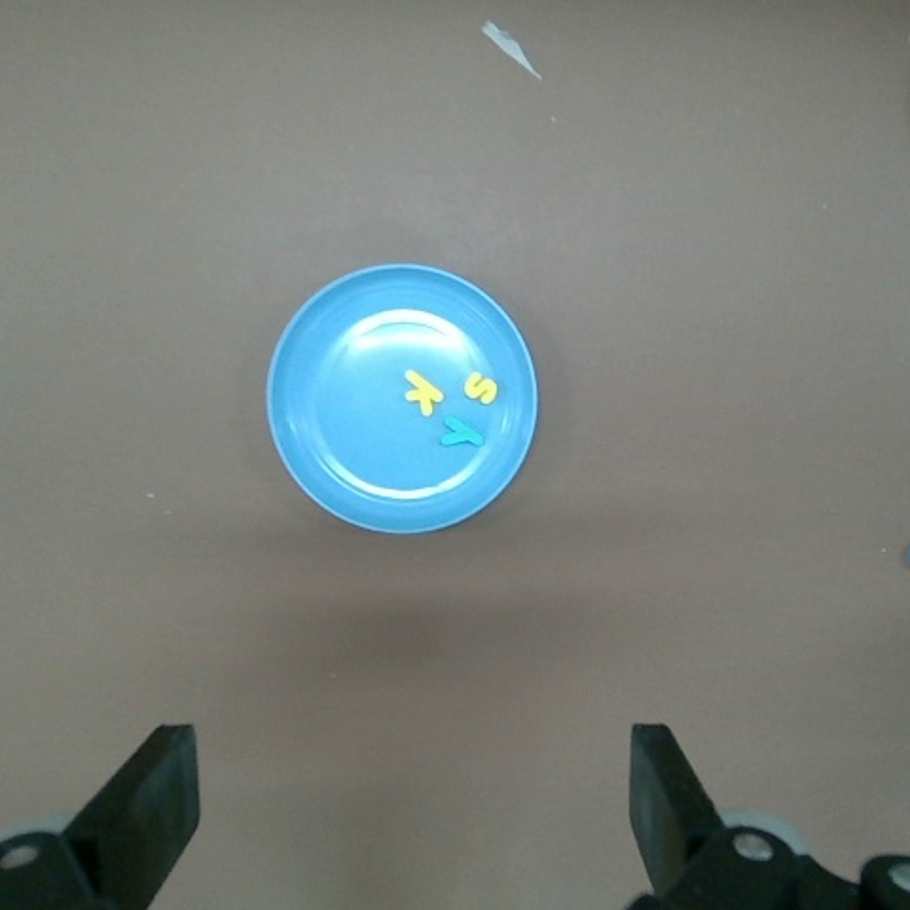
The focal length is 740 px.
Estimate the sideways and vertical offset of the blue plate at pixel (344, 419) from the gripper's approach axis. 80mm left, 60mm up
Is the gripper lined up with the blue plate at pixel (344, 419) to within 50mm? No
